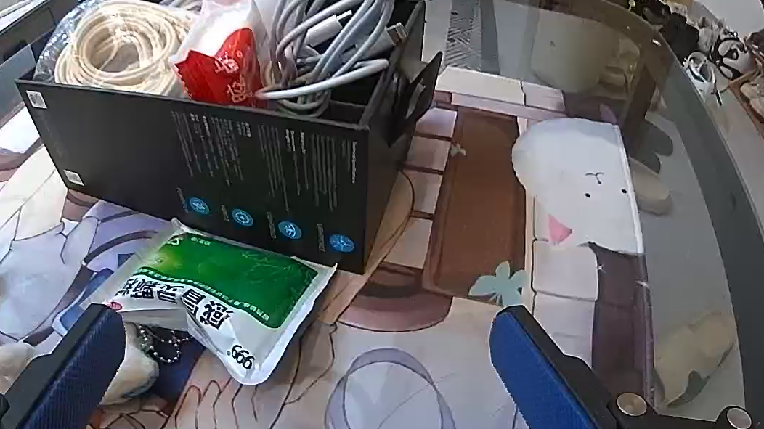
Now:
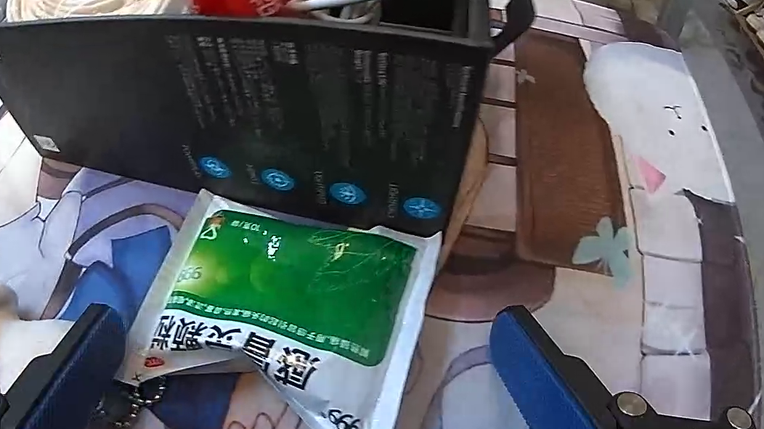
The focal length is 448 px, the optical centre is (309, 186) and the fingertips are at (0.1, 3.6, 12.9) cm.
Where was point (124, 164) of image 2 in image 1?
[133, 199]
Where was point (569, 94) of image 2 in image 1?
[495, 163]
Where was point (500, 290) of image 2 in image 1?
[403, 310]
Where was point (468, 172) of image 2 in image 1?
[386, 221]
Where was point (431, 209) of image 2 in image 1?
[349, 244]
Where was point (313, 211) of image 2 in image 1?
[267, 244]
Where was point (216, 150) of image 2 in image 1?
[201, 193]
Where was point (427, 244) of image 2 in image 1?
[324, 270]
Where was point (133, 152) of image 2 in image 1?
[140, 190]
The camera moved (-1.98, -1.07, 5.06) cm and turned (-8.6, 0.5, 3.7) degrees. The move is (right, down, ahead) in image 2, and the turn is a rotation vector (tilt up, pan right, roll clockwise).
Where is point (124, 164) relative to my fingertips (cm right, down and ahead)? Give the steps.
Match in image 1: (133, 199)
Lens distortion: too large to triangulate
Estimated depth: about 15.6 cm
Right of the camera: about -6.8 cm
Down from the camera: about -0.8 cm
From the fingertips = (right, down, depth) - fingertips = (-6.8, -0.8, 15.6) - (0.1, 3.6, 12.9) = (-6.9, -4.4, 2.7) cm
Between the fingers? no
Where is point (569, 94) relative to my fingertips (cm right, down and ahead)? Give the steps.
Match in image 1: (495, 163)
Lens distortion: too large to triangulate
Estimated depth: about 17.3 cm
Right of the camera: about 11.7 cm
Down from the camera: about -4.2 cm
From the fingertips = (right, down, depth) - fingertips = (11.7, -4.2, 17.3) - (0.1, 3.6, 12.9) = (11.6, -7.8, 4.4) cm
Between the fingers? no
